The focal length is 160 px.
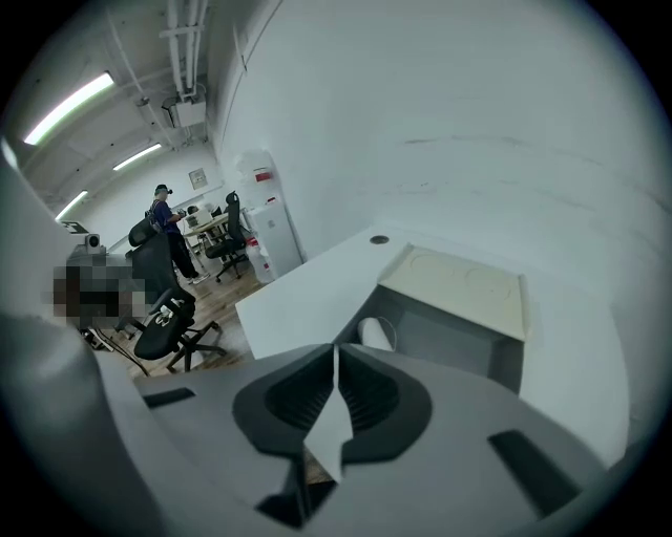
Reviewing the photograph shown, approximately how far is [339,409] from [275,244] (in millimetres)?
1250

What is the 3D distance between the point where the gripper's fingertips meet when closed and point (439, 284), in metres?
0.206

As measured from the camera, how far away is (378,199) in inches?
22.72

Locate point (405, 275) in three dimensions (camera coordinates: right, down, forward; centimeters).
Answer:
(11.6, 1.5, 26.2)

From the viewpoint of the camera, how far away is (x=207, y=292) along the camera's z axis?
1.697 m

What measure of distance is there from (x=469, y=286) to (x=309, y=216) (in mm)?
966

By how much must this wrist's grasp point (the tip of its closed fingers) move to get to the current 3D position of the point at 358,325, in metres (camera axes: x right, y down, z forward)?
(0.039, 0.041, 0.136)

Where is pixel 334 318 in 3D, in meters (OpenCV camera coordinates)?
(-0.008, 0.101, 0.301)

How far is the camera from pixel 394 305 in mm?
280

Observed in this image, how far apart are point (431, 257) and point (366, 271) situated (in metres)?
0.165

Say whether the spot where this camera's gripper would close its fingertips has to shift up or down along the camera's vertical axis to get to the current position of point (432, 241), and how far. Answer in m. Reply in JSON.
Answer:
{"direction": "up", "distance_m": 0.131}

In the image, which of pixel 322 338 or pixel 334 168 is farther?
pixel 334 168

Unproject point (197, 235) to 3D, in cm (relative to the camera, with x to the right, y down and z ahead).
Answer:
(-304.1, -67.4, 275.3)

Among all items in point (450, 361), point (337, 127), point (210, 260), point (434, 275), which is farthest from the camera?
point (210, 260)

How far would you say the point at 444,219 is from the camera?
0.426m

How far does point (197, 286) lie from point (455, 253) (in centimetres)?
277.3

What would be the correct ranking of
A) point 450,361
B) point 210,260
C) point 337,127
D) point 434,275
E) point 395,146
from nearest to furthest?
point 450,361 → point 434,275 → point 395,146 → point 337,127 → point 210,260

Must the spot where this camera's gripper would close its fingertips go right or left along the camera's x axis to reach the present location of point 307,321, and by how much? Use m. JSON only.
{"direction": "left", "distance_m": 0.056}

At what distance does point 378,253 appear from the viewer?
1.520 ft

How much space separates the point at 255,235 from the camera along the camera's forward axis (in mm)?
1273

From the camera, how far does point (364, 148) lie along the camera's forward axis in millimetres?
495

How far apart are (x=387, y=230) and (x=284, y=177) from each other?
85.9 centimetres

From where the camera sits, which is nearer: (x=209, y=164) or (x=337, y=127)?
(x=337, y=127)

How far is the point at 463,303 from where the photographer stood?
186 mm

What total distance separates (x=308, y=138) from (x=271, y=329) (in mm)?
842

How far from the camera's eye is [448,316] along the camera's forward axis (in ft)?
0.695

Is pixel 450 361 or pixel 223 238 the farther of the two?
pixel 223 238
